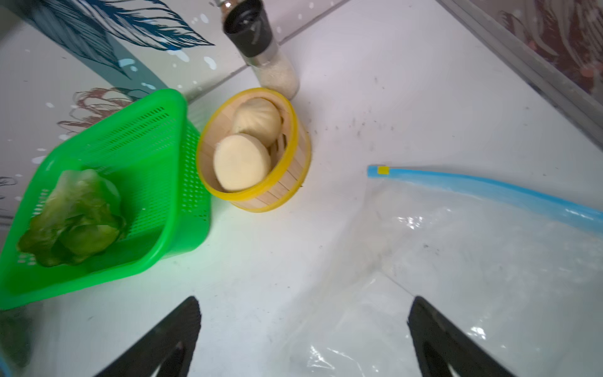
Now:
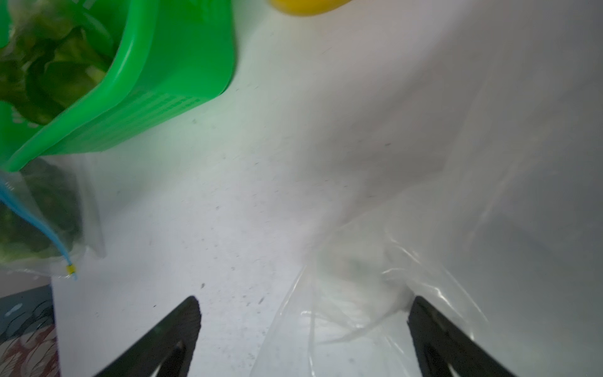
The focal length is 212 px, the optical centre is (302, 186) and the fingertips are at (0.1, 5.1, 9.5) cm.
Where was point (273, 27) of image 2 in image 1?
[233, 213]
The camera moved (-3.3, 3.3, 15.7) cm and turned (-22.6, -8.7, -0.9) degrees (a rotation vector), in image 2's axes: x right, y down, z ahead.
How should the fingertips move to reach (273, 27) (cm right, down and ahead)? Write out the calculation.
In image 1: (233, 213)
Lens distortion: small, but non-square pixels can throw off triangulation
Estimated depth ≈ 18.6 cm
Right of the camera ≈ -2.6 cm
Down from the camera ≈ -13.0 cm
Offset = (right, down, depth) - fingertips = (-2.6, -13.0, 18.6) - (0.1, 5.1, 9.5) = (-2.7, -18.1, 9.1) cm
Would the fingertips close on that exact spot? no
